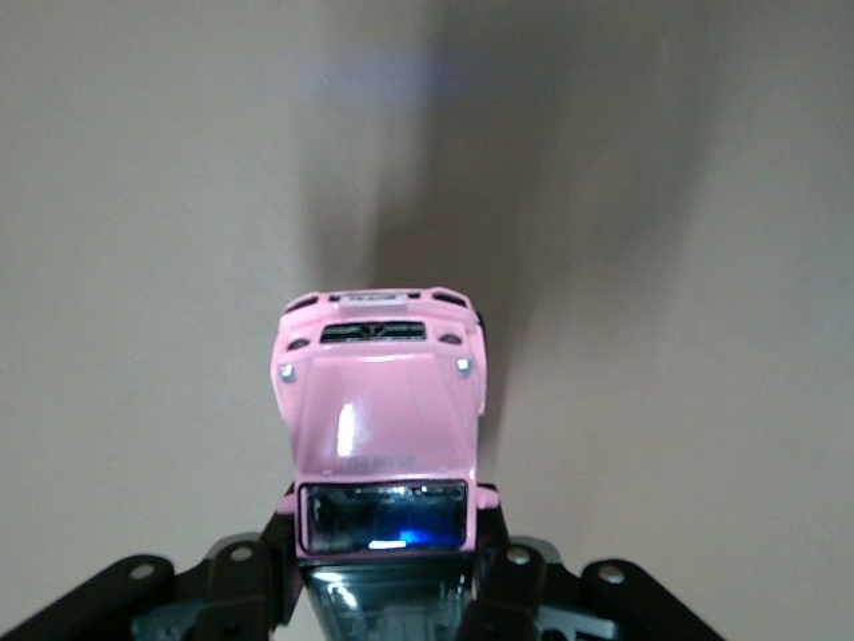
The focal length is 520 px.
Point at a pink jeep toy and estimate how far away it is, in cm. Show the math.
Position in the image: (378, 370)
Edges: (376, 289), (390, 554)
Size in the image = √((390 - 376)² + (554 - 289)²) = 265 px
Physical size ≈ 6.5 cm
Distance from the camera = focal length · physical size / size in the image = 520 · 6.5 / 265 = 12.8 cm
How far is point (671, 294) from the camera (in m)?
0.20
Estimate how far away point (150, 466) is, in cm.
22.4
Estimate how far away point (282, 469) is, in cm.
22.6
